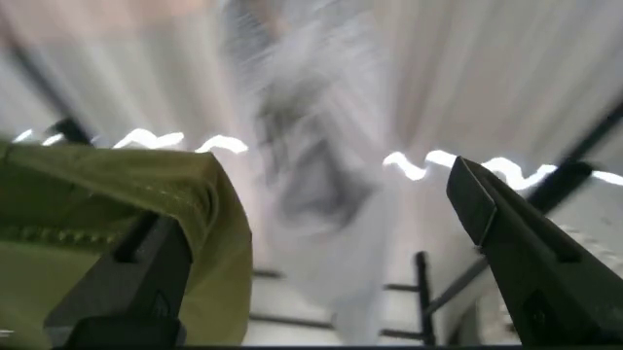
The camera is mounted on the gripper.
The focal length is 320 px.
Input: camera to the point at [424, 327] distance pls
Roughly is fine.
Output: roughly 95 centimetres
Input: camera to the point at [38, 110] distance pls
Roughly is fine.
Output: roughly 128 centimetres
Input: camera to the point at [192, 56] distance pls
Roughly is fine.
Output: roughly 106 centimetres
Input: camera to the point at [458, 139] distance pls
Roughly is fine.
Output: roughly 122 centimetres
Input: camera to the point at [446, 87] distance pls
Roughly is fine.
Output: roughly 104 centimetres
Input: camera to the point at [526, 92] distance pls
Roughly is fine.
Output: roughly 103 centimetres
